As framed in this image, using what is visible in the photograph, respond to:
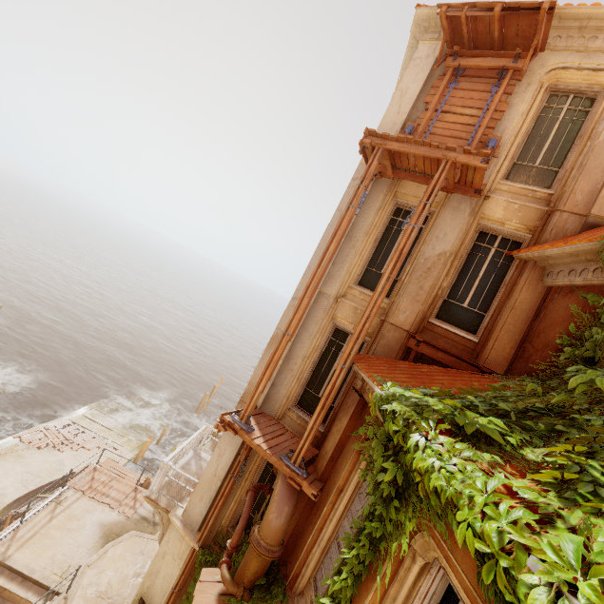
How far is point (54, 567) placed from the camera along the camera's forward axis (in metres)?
10.4

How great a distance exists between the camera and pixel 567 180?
6956 millimetres

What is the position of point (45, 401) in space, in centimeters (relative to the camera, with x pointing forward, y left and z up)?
(2806, 2369, -923)

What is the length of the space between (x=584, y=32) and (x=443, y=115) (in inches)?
129

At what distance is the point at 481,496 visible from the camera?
2.19 meters

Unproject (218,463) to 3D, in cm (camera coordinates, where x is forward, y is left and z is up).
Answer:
(872, 240, -464)

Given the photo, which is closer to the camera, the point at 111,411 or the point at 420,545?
the point at 420,545

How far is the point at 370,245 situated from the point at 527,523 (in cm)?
726

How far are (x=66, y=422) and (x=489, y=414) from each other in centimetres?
3160

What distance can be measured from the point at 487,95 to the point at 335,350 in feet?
25.3

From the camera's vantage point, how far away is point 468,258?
771cm

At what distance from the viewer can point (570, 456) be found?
2.53m

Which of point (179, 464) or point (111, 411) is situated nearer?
point (179, 464)

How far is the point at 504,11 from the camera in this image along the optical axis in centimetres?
652

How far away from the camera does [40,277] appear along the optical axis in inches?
2357

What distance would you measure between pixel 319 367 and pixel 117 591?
1072 cm

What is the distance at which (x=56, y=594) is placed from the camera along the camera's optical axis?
9819 millimetres

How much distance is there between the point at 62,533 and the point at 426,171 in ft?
57.5

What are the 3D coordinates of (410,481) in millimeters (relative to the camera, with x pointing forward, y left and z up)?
(3952, -1412, -2337)

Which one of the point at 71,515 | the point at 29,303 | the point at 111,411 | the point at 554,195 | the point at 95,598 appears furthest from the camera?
the point at 29,303

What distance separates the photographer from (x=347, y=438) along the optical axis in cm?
648

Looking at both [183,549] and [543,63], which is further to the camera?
[183,549]

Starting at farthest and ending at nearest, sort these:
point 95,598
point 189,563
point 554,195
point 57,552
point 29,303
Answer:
point 29,303
point 57,552
point 95,598
point 189,563
point 554,195
